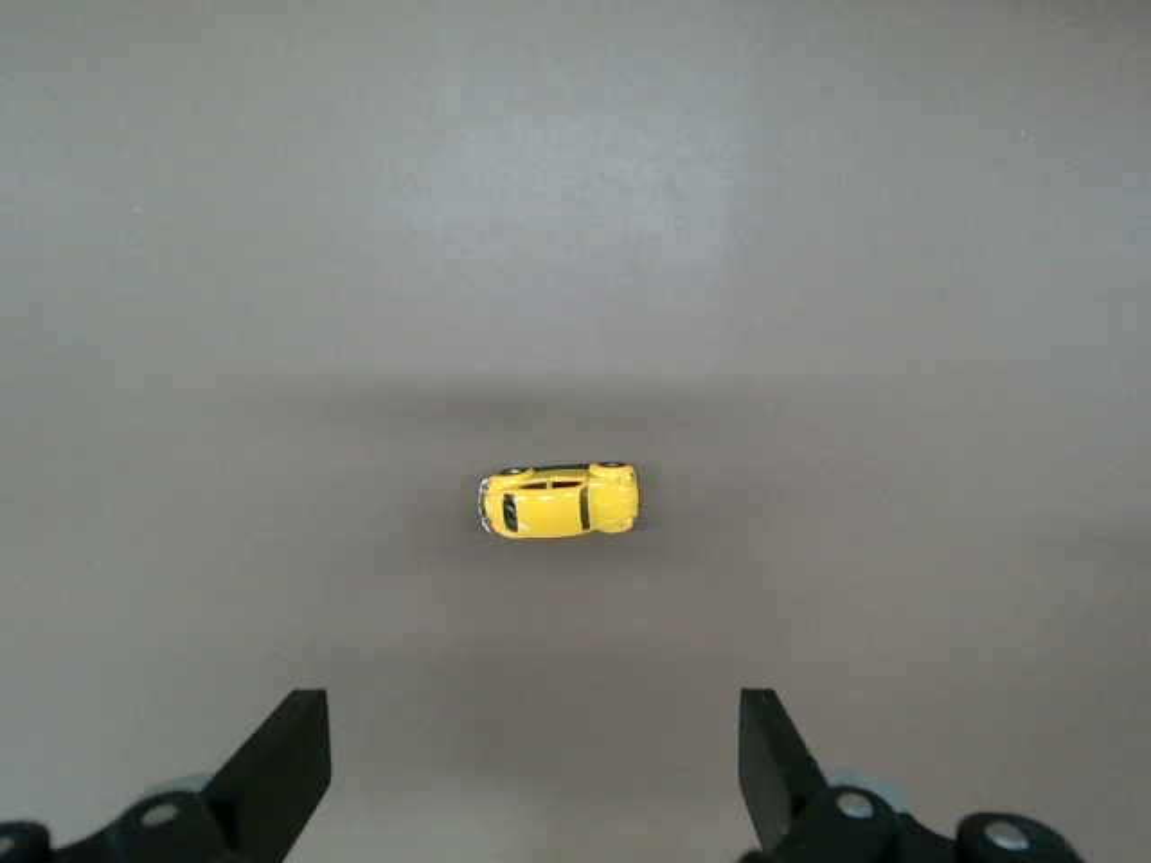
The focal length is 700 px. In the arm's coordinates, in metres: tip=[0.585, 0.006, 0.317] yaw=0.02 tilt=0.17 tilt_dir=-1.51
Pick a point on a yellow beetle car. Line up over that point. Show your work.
Yellow beetle car: at (553, 502)
Going straight down, the gripper lands at: (562, 408)
Error right in the image: about -0.007 m
Error up in the image: about -0.054 m
Image right, in the arm's axes = (cos(yaw), sin(yaw)) = (cos(0.02), sin(0.02)) = (1.000, 0.020)
Image up, in the arm's axes = (-sin(yaw), cos(yaw)) = (-0.020, 1.000)
Move = error right * image right + error up * image up = -0.007 * (1.000, 0.020) + (-0.054) * (-0.020, 1.000) = (-0.006, -0.054) m
New position = tip + move = (0.585, 0.006) + (-0.006, -0.054) = (0.579, -0.048) m
Length of the move = sqrt((-0.006)^2 + (-0.054)^2) = 0.054 m
Already lined up (within 0.02 m)? 0.054 >= 0.02, so no
